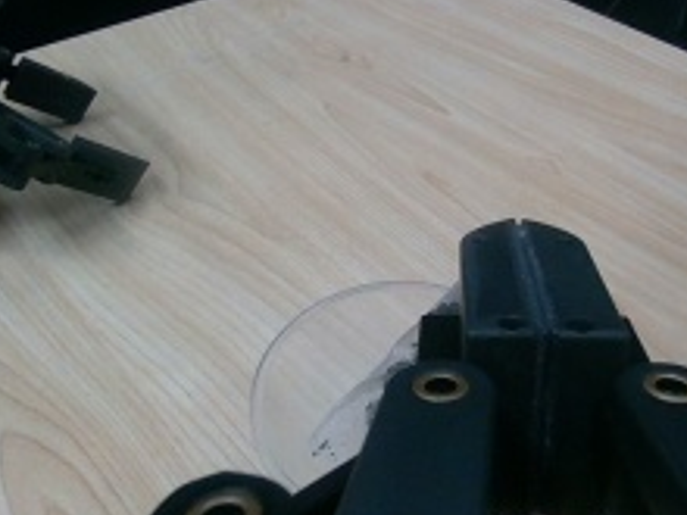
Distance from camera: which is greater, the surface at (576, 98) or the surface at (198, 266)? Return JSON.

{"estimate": "surface at (576, 98)"}

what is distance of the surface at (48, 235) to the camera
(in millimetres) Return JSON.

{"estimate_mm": 347}

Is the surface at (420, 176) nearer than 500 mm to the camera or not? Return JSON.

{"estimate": true}

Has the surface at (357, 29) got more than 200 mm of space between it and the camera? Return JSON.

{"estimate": true}

